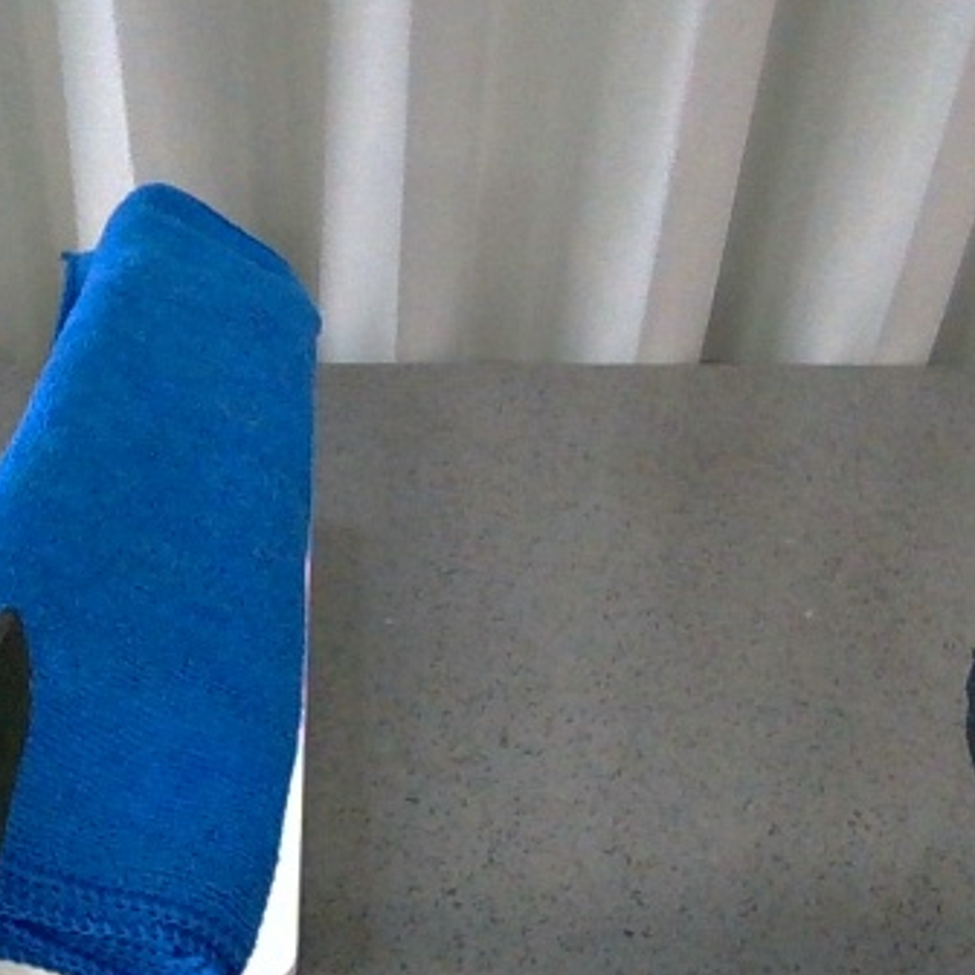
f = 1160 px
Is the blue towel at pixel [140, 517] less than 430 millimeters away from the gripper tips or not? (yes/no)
Yes

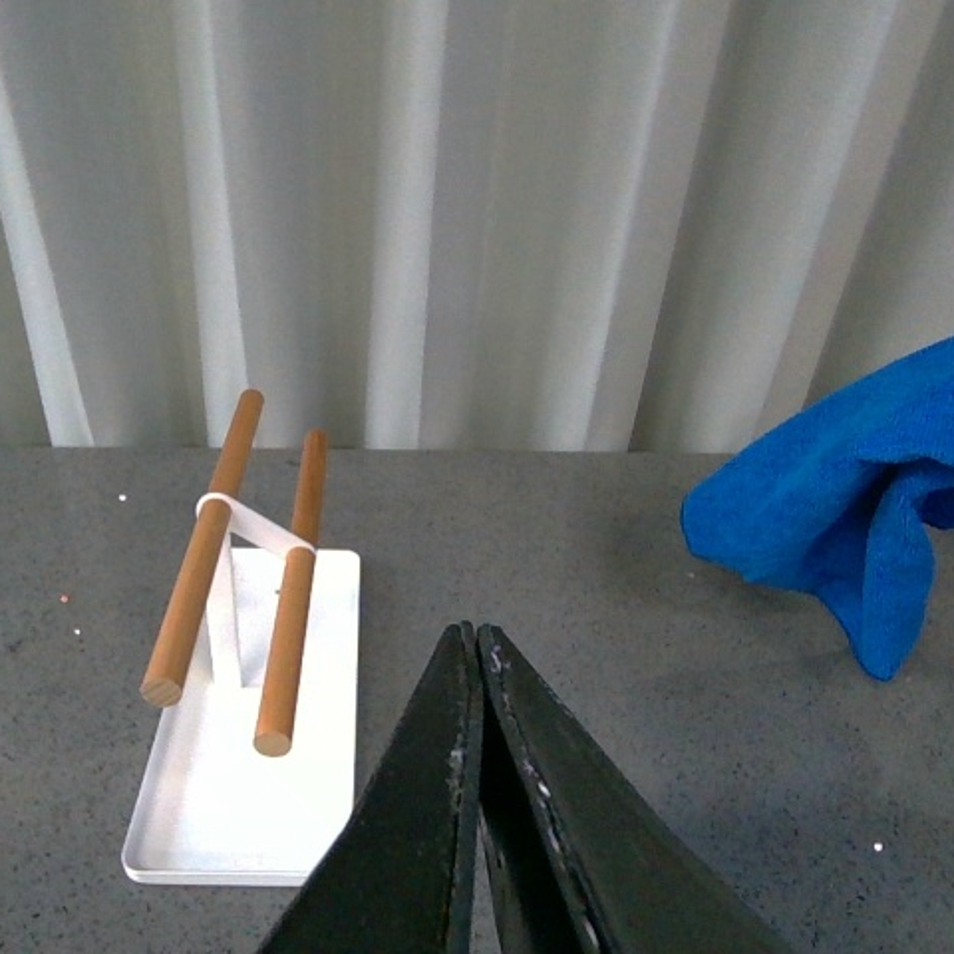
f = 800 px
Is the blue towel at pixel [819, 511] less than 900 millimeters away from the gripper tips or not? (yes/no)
Yes

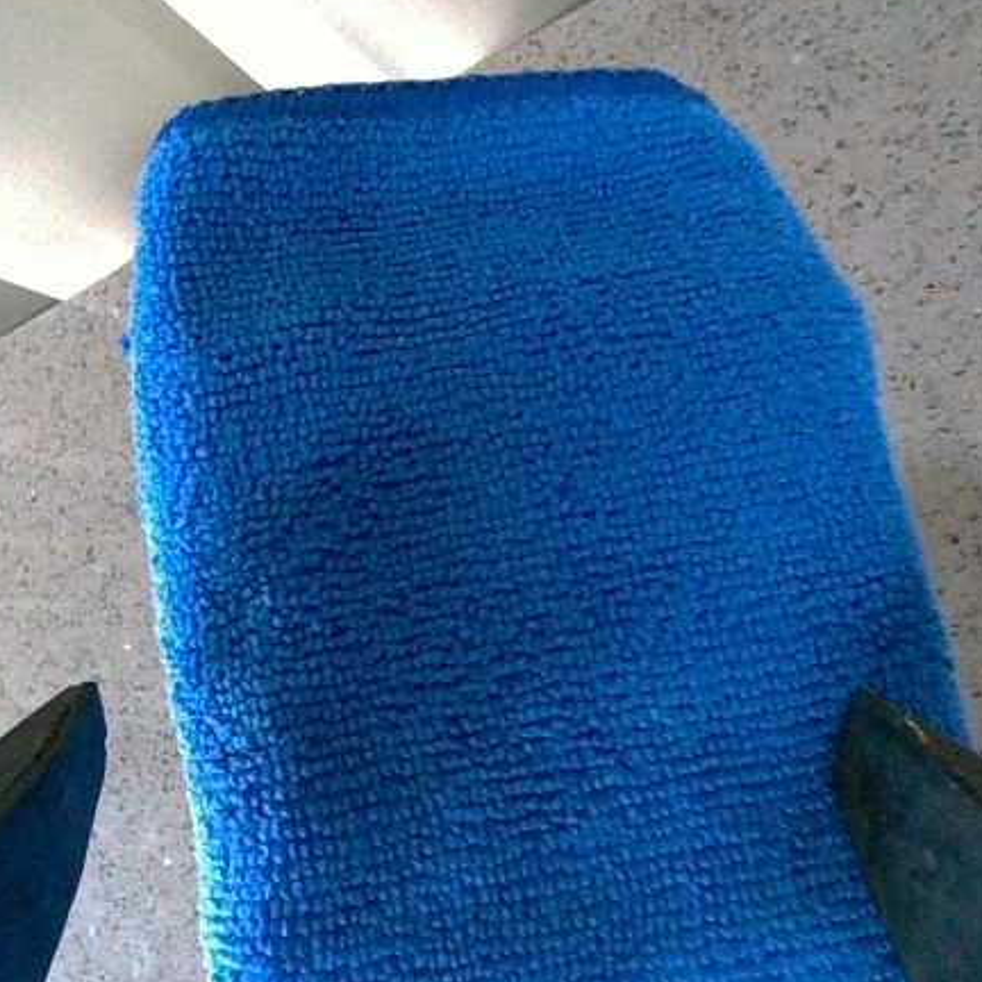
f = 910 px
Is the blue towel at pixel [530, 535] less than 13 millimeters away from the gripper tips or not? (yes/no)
No

